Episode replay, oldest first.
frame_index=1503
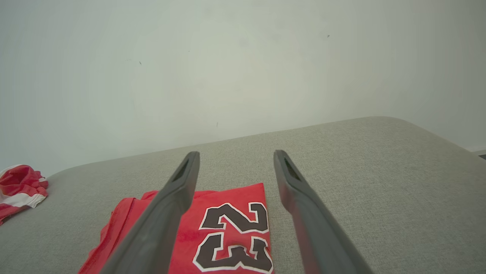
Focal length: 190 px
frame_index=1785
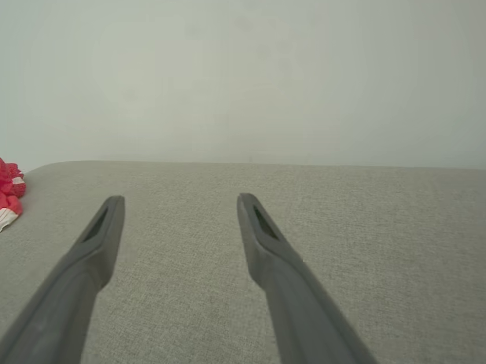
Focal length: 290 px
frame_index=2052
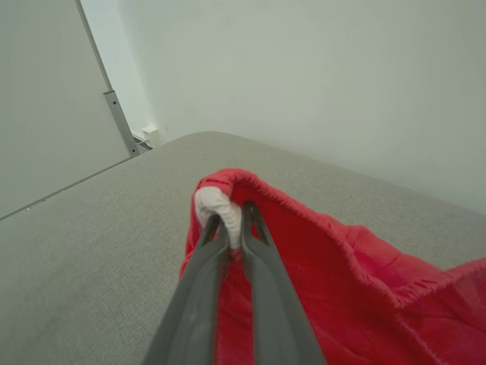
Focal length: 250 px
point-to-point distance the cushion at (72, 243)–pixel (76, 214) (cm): 7.7
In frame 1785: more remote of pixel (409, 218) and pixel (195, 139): pixel (195, 139)
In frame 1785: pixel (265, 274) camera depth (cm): 8.5
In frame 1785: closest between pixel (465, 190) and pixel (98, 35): pixel (465, 190)
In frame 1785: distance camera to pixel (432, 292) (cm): 19.1
